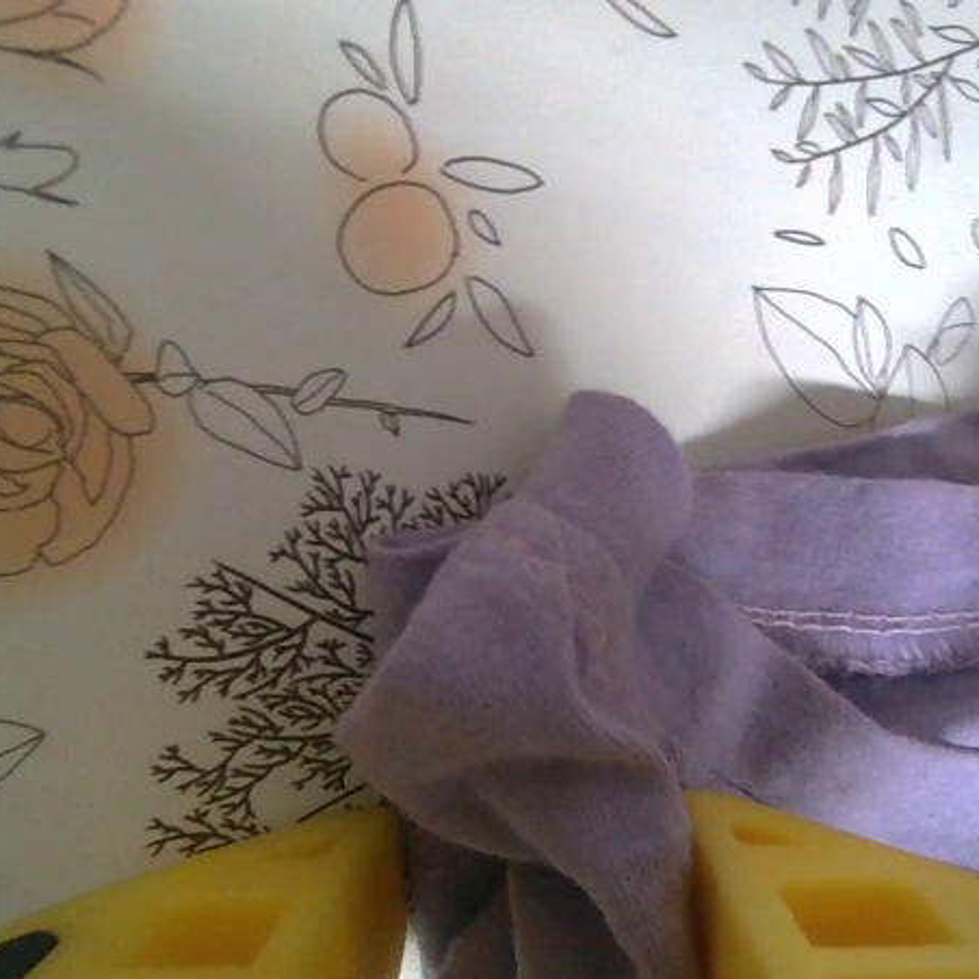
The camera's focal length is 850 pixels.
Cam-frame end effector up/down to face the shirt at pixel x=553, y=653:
up
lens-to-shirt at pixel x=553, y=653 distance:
0.077 m
